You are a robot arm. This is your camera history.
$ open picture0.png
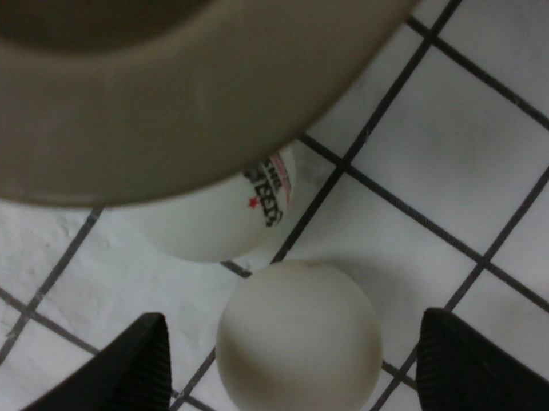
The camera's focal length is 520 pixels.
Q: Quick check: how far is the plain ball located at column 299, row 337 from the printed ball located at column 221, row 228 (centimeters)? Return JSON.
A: {"estimate_cm": 3.1}
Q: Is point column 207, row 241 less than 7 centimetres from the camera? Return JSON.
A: {"estimate": false}
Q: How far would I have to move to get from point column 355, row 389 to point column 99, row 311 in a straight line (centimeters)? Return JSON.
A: {"estimate_cm": 7.3}
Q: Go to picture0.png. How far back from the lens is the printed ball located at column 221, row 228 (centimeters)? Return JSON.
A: {"estimate_cm": 10.8}
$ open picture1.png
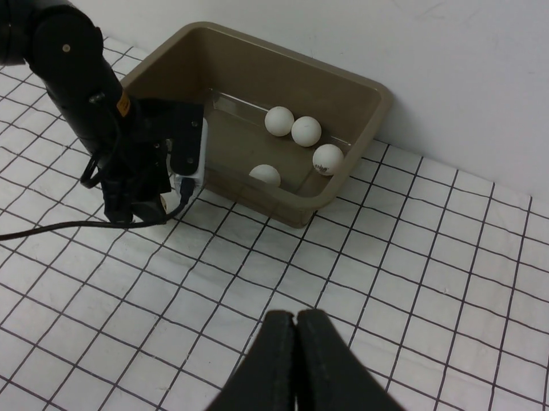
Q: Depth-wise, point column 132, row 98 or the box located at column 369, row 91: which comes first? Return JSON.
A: {"estimate": "point column 132, row 98"}
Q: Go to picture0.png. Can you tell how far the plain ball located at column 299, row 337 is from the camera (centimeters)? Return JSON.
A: {"estimate_cm": 11.6}
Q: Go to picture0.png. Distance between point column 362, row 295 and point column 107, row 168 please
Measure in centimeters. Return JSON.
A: {"estimate_cm": 9.1}
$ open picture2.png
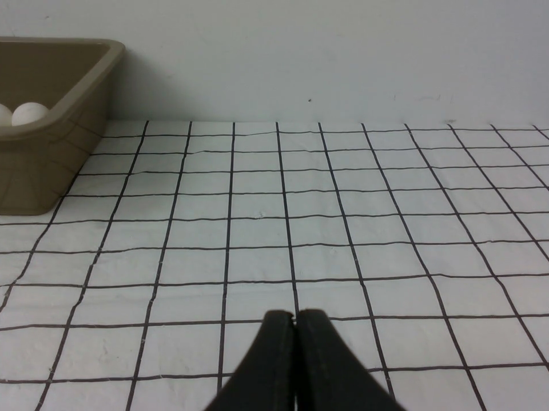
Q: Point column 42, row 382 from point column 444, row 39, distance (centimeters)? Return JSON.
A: {"estimate_cm": 47.8}
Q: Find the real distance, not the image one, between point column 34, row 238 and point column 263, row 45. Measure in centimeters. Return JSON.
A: {"estimate_cm": 29.8}
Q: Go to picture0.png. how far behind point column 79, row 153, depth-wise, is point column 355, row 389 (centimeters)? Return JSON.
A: {"estimate_cm": 6.7}
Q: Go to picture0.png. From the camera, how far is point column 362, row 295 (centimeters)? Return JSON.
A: {"estimate_cm": 13.0}
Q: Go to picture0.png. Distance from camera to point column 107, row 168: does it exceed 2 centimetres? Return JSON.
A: {"estimate": true}
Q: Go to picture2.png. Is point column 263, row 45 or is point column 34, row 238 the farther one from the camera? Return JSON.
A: {"estimate": "point column 263, row 45"}
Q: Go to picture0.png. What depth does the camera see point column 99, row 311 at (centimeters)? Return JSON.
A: {"estimate_cm": 14.4}
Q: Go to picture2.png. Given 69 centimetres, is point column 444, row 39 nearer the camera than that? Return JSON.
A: {"estimate": true}
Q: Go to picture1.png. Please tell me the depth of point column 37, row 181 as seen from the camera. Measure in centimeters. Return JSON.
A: {"estimate_cm": 67.4}
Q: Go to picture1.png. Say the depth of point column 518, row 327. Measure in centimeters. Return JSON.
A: {"estimate_cm": 55.5}
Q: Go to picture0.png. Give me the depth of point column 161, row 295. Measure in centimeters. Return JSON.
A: {"estimate_cm": 14.5}
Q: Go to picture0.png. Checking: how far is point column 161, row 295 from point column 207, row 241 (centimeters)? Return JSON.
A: {"estimate_cm": 4.2}
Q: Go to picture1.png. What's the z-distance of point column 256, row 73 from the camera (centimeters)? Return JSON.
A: {"estimate_cm": 72.7}
